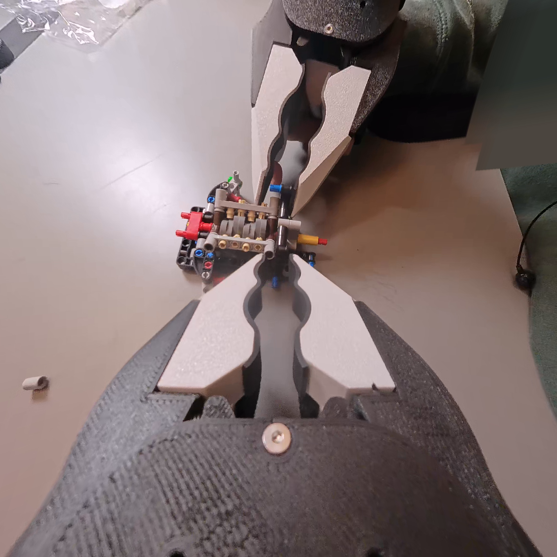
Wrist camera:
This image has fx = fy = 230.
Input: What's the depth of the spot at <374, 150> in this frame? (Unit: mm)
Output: Roughly 257mm from the viewpoint.
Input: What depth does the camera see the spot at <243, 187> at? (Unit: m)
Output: About 0.224m.
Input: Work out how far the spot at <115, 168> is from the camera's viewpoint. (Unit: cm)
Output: About 22.1cm from the camera.
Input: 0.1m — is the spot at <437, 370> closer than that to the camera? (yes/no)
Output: No
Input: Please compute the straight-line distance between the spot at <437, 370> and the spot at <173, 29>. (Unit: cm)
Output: About 51.2cm.
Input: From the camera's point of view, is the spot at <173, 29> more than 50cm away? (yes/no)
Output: No
